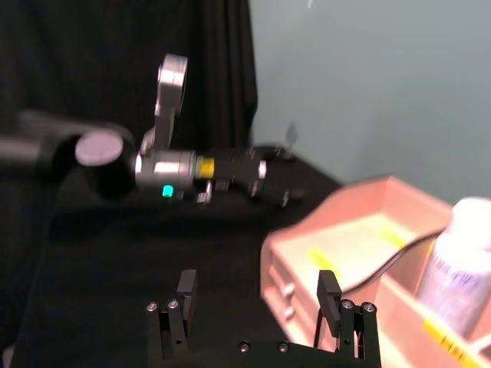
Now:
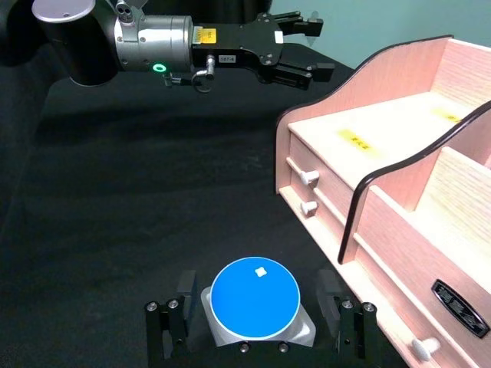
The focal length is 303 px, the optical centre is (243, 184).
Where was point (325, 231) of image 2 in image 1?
[301, 333]
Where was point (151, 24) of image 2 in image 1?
[164, 159]
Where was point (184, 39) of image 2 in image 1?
[189, 171]
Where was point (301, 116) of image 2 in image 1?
[280, 238]
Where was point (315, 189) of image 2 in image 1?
[292, 300]
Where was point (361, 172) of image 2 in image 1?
hidden
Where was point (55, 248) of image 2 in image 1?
[68, 350]
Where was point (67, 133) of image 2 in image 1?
[77, 230]
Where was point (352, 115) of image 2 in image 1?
[319, 236]
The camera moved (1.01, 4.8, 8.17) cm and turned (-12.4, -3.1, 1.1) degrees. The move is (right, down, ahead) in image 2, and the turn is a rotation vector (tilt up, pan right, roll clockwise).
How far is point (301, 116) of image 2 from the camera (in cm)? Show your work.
In image 1: (280, 238)
Lens distortion: small
Without the rotation = (280, 238) rotated by (12.4, 3.1, -1.1) degrees = (297, 171)
Shift in y = 171 − 116 = 55 px
Pixels from centre = 171 − 184 = -13 px
Depth = (focal length × move down − pixels from centre × move ahead) / shift = (303 × 4.8 − (-13) × 8.17) / 55 = (1454.4 − (-106.21)) / 55 = 1560.61 / 55 = 28.4 cm
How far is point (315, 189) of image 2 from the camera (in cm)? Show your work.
In image 1: (292, 300)
Lens distortion: small
Without the rotation = (292, 300) rotated by (12.4, 3.1, -1.1) degrees = (307, 229)
Shift in y = 229 − 189 = 40 px
Pixels from centre = 229 − 184 = 45 px
Depth = (focal length × move down − pixels from centre × move ahead) / shift = (303 × 4.8 − 45 × 8.17) / 40 = (1454.4 − 367.65) / 40 = 1086.75 / 40 = 27.2 cm
